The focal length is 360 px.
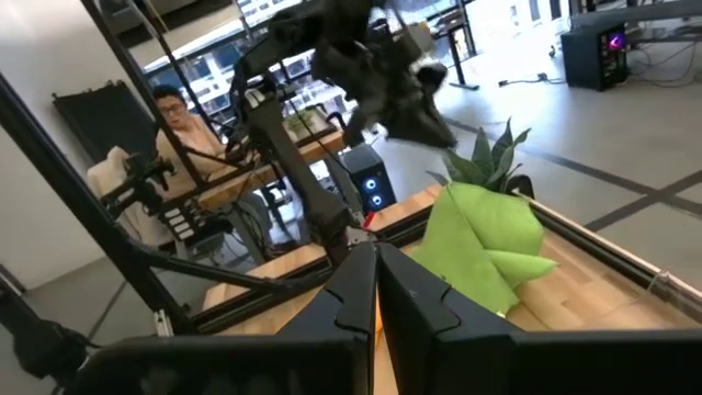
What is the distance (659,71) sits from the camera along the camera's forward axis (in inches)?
115.63

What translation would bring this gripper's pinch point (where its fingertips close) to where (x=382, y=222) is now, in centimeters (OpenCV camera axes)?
(6.8, 4.5, 76.3)

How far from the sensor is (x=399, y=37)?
1.249 ft

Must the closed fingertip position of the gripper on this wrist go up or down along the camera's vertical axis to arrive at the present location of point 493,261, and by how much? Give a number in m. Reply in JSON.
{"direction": "down", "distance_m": 0.074}

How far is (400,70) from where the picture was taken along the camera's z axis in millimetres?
398

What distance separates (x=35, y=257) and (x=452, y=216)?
15.352ft

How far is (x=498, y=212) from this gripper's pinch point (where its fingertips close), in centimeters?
45.8

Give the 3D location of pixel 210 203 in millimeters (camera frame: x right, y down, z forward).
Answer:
(-665, 36, 1709)

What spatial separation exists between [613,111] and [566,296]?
9.561 feet

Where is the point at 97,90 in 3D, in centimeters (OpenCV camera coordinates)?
(-291.7, -121.7, 410.2)

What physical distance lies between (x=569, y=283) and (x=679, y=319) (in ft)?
0.408

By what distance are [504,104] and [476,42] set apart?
135.1cm

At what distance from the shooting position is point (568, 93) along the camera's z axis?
10.906 feet

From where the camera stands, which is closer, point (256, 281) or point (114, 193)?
point (256, 281)

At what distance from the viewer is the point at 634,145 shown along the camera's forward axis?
2273mm

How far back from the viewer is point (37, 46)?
150.04 inches

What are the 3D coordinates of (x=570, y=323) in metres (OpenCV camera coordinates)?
(0.297, 0.171, 0.477)

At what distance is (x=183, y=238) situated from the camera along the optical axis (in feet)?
5.992

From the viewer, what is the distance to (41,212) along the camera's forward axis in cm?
355.0

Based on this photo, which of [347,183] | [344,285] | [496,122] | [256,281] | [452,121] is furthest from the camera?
[452,121]

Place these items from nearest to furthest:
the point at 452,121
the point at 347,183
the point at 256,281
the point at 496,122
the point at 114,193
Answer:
the point at 256,281, the point at 114,193, the point at 347,183, the point at 496,122, the point at 452,121

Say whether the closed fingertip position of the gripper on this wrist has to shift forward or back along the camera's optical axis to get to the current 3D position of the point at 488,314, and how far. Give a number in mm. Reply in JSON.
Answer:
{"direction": "back", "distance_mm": 44}

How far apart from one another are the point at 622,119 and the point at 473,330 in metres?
3.256

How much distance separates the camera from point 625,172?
6.800ft

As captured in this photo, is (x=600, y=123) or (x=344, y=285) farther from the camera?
(x=600, y=123)

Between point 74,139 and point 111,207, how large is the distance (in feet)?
11.357

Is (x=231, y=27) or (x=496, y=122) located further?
(x=231, y=27)
